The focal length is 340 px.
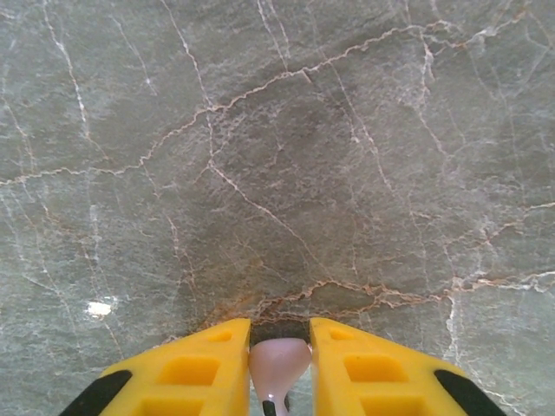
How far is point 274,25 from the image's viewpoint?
74mm

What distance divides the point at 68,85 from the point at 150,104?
0.02 meters

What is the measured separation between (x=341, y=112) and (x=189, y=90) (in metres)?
0.04

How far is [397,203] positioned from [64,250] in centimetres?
8.7

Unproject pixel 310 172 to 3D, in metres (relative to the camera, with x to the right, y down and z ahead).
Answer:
(0.007, -0.008, 0.082)

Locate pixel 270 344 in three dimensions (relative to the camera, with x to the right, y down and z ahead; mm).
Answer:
(-3, 36, 88)

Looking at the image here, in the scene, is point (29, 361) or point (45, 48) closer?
point (45, 48)

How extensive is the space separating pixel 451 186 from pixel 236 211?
0.05 m

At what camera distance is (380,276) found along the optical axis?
0.09 metres

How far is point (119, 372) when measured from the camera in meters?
0.06

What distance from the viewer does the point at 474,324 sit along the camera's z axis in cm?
9.2

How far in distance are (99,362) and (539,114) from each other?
0.13 m

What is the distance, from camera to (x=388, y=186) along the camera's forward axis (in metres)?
0.08

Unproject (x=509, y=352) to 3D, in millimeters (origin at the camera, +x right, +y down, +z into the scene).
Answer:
(64, 41, 94)

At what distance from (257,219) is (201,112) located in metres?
0.03

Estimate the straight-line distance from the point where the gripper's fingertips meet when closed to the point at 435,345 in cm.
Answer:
4.3

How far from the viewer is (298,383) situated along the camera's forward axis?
98 millimetres

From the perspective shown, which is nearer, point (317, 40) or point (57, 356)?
point (317, 40)

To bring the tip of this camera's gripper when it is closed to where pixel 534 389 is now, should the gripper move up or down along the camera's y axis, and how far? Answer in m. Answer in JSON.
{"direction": "down", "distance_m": 0.018}

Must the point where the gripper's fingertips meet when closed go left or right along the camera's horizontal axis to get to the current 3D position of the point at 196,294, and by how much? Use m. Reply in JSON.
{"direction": "left", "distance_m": 0.023}

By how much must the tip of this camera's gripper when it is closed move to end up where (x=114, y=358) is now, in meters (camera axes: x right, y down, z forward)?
(-0.048, 0.009, 0.004)

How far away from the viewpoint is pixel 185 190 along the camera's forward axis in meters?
0.08

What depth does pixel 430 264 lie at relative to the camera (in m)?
0.09

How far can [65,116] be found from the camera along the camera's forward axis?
0.261 feet
